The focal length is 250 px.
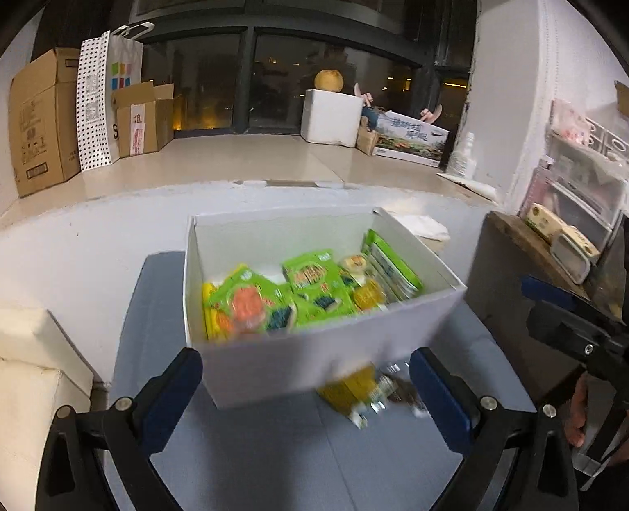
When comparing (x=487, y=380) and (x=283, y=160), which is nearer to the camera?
(x=487, y=380)

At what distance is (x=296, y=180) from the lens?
1.395 feet

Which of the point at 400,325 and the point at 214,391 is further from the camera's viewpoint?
the point at 400,325

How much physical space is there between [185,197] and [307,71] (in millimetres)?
717

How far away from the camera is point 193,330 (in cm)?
17.4

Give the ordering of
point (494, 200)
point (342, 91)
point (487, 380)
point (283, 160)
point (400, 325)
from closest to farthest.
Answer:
point (400, 325)
point (487, 380)
point (283, 160)
point (494, 200)
point (342, 91)

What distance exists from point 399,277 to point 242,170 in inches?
13.18

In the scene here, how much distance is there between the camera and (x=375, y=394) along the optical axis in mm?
227

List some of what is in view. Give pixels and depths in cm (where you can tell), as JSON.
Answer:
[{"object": "yellow packet", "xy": [348, 388], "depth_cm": 23.3}, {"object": "foam box", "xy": [332, 117], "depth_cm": 70.1}, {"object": "orange jelly cup", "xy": [246, 304], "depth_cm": 28.3}, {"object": "white cardboard box", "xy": [324, 354], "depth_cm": 20.7}, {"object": "brown cabinet", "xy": [516, 288]}]

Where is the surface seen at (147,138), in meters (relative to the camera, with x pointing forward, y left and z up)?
(0.525, 0.449, 0.333)

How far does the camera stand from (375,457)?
0.190 meters

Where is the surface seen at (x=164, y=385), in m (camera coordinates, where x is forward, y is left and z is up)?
(0.070, 0.054, -0.045)

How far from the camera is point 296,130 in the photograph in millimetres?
867

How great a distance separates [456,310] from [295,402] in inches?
12.72

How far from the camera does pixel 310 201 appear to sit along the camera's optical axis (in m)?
0.444

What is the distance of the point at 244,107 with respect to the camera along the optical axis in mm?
755

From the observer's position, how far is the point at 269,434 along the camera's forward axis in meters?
0.201

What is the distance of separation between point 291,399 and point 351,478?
0.110m
